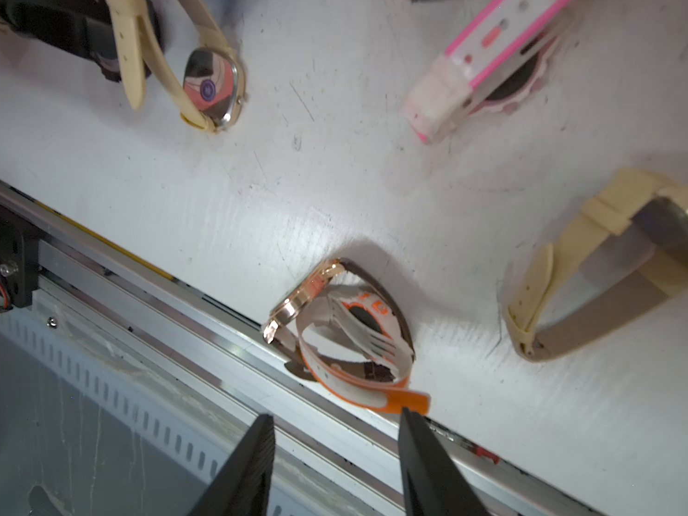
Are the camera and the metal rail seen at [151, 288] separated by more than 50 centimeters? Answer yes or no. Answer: no
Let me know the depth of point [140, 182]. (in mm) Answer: 201 millimeters
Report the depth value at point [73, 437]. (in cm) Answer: 28.5 centimeters
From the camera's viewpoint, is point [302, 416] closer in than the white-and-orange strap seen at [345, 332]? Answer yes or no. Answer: no
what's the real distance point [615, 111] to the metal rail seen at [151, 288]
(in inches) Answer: 10.5 inches
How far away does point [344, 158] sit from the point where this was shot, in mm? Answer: 155 millimeters
